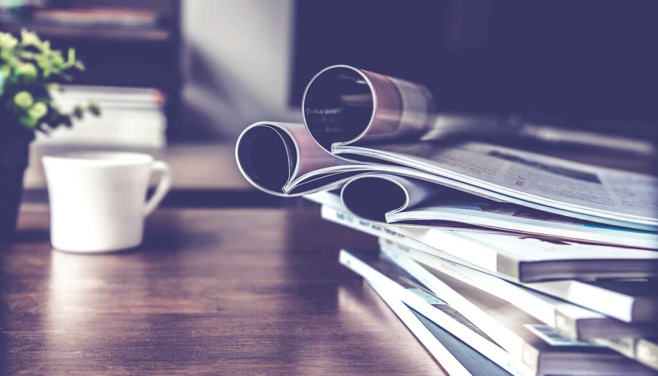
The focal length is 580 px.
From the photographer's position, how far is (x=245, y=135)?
413mm

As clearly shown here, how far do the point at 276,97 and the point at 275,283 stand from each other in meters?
1.55

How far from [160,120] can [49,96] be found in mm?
985

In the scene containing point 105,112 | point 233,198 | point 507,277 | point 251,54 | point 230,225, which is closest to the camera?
point 507,277

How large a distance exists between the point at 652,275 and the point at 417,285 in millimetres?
158

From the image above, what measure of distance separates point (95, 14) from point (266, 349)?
148cm

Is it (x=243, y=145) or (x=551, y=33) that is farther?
(x=551, y=33)

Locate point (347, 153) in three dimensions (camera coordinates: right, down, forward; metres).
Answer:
(0.01, -0.02, 0.40)

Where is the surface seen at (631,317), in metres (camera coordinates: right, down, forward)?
(0.13, 0.06, 0.25)

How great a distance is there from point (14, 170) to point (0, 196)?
0.10 feet

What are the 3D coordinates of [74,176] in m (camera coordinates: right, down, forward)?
(-0.24, -0.01, 0.54)

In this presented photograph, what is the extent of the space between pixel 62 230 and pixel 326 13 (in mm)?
1157

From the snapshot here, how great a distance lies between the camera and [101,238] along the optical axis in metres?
0.56

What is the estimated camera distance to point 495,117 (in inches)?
62.9

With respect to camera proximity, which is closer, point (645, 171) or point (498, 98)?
point (645, 171)

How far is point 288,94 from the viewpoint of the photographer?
1.72 m

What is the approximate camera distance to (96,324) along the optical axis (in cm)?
38

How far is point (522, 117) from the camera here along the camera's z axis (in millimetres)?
1564

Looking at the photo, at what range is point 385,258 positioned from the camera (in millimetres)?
501

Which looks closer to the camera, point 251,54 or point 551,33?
point 551,33

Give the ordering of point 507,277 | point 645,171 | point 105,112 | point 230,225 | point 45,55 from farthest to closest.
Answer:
point 105,112 → point 645,171 → point 230,225 → point 45,55 → point 507,277

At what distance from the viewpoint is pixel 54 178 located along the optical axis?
547 mm

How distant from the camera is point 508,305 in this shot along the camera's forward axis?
328 millimetres
